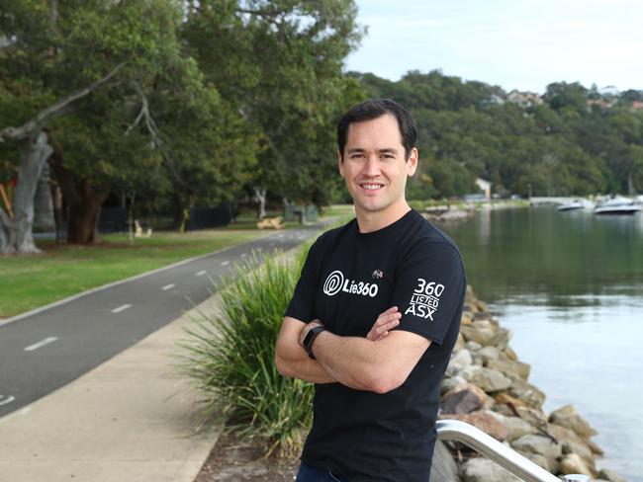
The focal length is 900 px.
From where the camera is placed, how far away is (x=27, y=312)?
15.3 meters

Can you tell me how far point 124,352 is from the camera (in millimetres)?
11133

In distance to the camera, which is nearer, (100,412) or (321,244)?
(321,244)

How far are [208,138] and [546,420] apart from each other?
22.4 metres

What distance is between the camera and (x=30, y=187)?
29.7 metres

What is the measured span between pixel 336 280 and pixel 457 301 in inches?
15.4

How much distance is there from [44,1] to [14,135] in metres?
4.12

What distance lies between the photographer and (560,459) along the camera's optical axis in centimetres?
853

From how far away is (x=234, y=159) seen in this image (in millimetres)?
34812

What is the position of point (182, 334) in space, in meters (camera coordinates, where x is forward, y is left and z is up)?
(12.52, 1.93, -1.30)

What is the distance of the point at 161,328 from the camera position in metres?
13.3

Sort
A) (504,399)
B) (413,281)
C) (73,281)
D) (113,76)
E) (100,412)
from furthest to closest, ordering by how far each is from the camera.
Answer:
(113,76), (73,281), (504,399), (100,412), (413,281)

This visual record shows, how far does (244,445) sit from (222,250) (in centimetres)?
2605

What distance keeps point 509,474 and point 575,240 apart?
4677 centimetres

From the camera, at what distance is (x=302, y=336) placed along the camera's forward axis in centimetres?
304

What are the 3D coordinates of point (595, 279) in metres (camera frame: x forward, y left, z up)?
(29.22, -8.86, -1.23)

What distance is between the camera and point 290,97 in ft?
95.6

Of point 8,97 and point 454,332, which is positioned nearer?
point 454,332

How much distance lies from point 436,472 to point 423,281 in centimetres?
122

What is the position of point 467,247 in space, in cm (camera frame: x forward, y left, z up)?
(4503, -729, -32)

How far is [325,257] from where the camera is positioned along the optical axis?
3061 mm

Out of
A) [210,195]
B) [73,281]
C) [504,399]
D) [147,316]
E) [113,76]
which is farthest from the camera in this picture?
[210,195]
